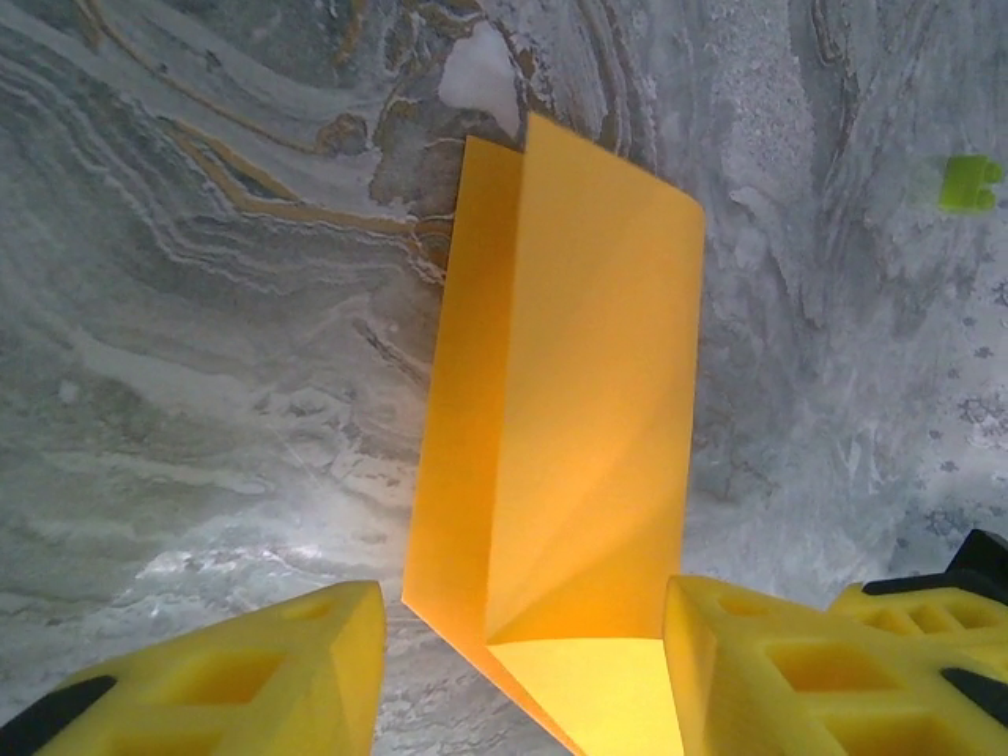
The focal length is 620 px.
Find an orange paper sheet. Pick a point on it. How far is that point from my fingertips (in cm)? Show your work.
Where the fingertips would meet: pixel (520, 611), depth ~ 9.3 cm
Orange paper sheet: pixel (547, 534), depth ~ 13.0 cm
Ahead = object depth - fingertip depth = 13.0 - 9.3 = 3.7 cm
Right of the fingertips ~ 0.6 cm
Down from the fingertips ~ -0.2 cm
Distance = sqrt(ahead**2 + right**2 + down**2) = sqrt(3.7**2 + 0.6**2 + (-0.2)**2) = 3.8 cm
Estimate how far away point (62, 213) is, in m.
0.079
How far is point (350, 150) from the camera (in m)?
0.105
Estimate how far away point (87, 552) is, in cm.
9.0
